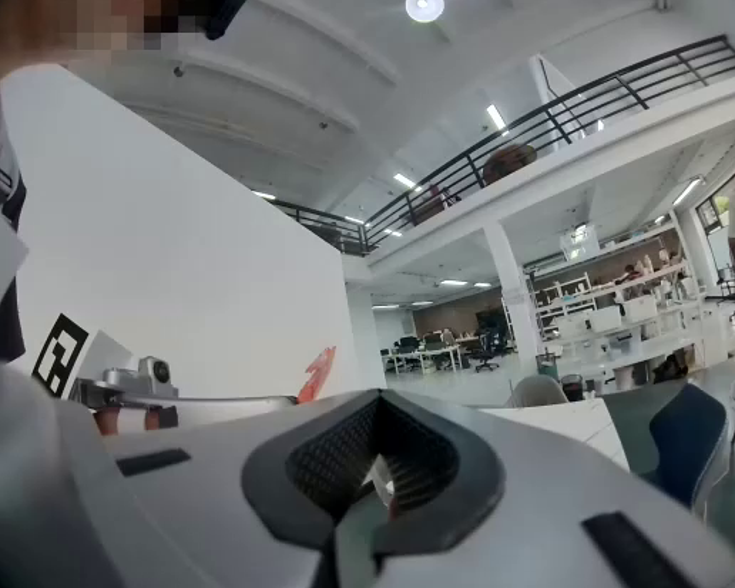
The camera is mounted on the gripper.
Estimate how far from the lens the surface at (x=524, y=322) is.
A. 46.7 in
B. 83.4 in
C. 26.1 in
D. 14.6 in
B
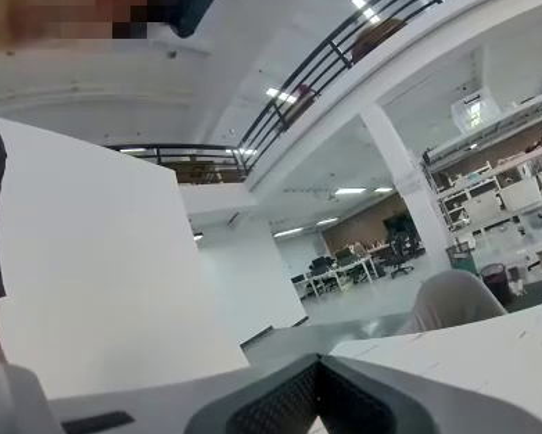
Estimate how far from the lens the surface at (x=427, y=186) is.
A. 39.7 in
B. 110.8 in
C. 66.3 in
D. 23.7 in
C
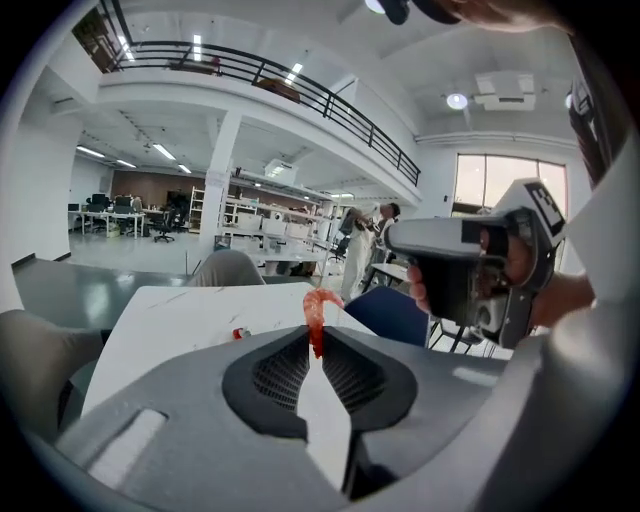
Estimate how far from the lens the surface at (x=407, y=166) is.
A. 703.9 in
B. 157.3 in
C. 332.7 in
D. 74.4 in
B
